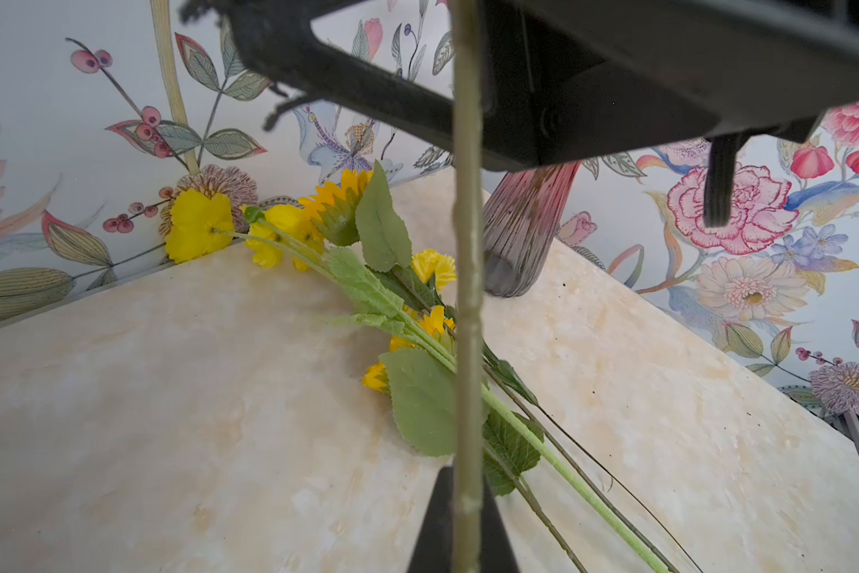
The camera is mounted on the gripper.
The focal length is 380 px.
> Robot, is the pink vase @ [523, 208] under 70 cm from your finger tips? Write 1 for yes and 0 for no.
1
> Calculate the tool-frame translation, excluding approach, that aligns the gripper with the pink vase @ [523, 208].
It's 6.4 cm right and 3.8 cm down in the gripper's frame.
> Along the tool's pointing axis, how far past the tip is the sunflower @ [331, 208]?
Around 26.3 cm to go.
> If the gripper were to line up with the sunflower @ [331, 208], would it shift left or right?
The answer is left.
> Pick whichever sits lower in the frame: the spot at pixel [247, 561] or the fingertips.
In the frame, the spot at pixel [247, 561] appears lower than the fingertips.
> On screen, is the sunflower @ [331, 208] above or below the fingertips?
In the shot, the sunflower @ [331, 208] is above the fingertips.
